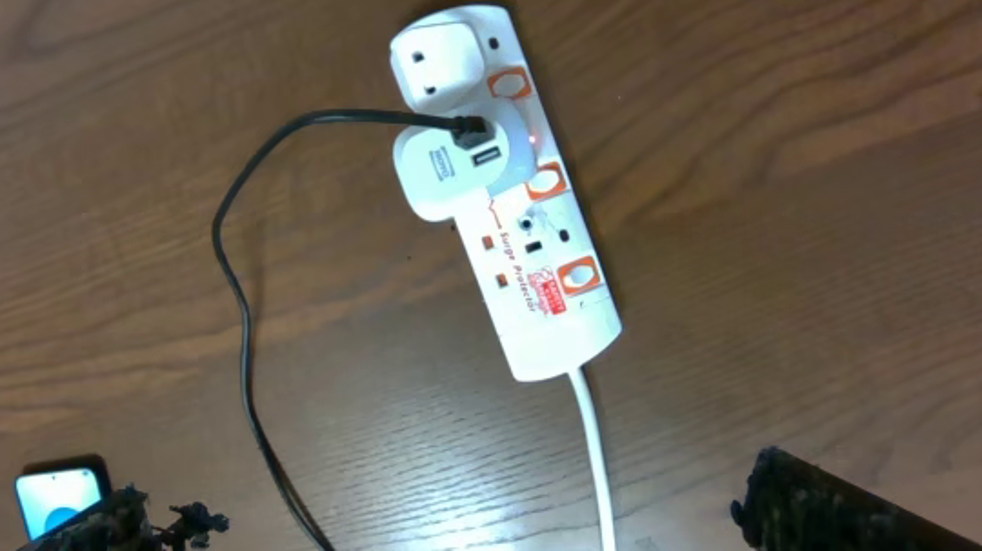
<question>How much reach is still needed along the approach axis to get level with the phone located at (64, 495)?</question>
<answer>10.0 inches</answer>
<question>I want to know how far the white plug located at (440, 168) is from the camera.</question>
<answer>11.6 inches</answer>
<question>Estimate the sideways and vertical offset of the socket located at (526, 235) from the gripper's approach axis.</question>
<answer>right by 2.1 inches and down by 1.1 inches</answer>
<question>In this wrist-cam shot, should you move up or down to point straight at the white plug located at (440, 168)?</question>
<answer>up</answer>
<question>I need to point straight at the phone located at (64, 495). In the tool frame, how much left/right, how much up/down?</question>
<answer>left by 10.4 inches and down by 9.1 inches</answer>
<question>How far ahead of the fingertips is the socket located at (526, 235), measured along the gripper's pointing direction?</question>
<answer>9.3 inches</answer>
